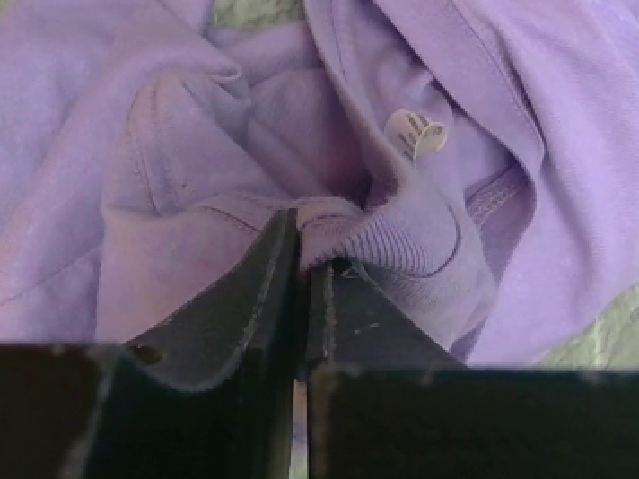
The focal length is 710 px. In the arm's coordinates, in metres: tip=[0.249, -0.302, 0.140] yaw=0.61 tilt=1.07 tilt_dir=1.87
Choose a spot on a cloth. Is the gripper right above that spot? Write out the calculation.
Cloth: at (503, 106)
Going straight down, the gripper lands at: (236, 226)
Gap right in the picture ≈ 0.100 m
Gap up in the picture ≈ 0.042 m
Picture right, in the arm's axes = (cos(yaw), sin(yaw)) = (cos(0.61), sin(0.61)) = (0.820, 0.573)
Picture up, in the arm's axes = (-sin(yaw), cos(yaw)) = (-0.573, 0.820)
Move = gap right × picture right + gap up × picture up = 0.100 × (0.820, 0.573) + 0.042 × (-0.573, 0.820) = (0.058, 0.092) m
New position = tip + move = (0.249, -0.302) + (0.058, 0.092) = (0.307, -0.210) m
Distance to move = √(0.058² + 0.092²) = 0.109 m
Lined up (within 0.02 m)? 0.109 ≥ 0.02, so no
